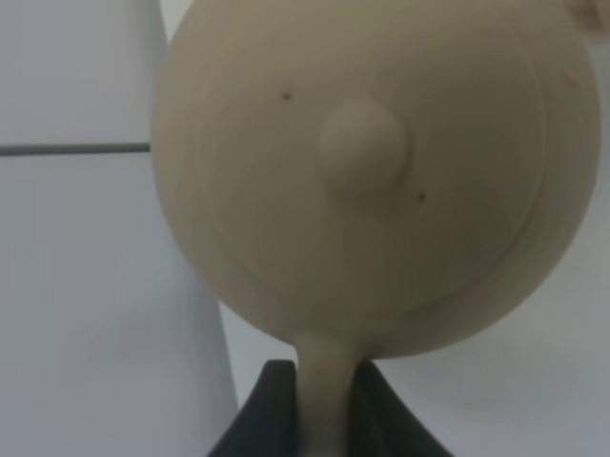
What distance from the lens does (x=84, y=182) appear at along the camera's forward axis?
0.26m

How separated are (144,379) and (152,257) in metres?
0.05

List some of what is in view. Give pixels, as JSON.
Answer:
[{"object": "teapot", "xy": [362, 171]}]

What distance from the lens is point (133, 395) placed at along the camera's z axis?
238mm

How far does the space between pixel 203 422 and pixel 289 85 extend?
186mm

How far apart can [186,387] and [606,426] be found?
16.6cm

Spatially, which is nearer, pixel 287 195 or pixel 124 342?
pixel 287 195

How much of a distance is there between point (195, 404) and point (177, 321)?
0.04 meters

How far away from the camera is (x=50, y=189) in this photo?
25.2cm

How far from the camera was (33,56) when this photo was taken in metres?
0.26

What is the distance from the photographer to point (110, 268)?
9.59 inches

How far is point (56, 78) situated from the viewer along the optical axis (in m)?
0.26

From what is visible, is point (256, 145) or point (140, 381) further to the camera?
point (140, 381)

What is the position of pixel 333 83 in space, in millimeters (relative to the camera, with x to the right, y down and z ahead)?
(5, -24, 95)

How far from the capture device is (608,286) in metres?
0.20

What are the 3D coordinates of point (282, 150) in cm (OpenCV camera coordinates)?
(-0.4, -1.3, 9.8)

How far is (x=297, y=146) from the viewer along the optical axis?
97 millimetres
